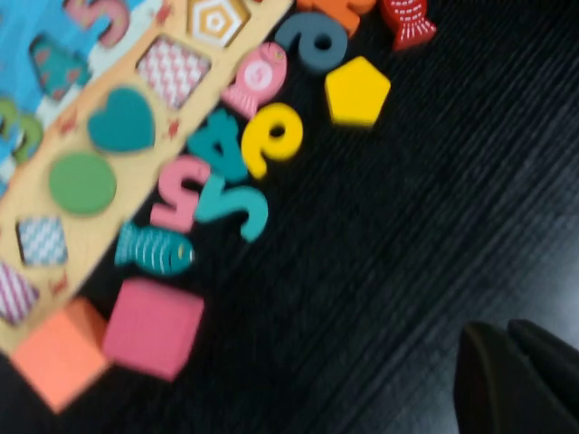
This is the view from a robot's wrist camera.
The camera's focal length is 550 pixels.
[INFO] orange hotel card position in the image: not in this picture
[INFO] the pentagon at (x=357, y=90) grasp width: 3.3cm
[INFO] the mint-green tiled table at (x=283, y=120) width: not visible
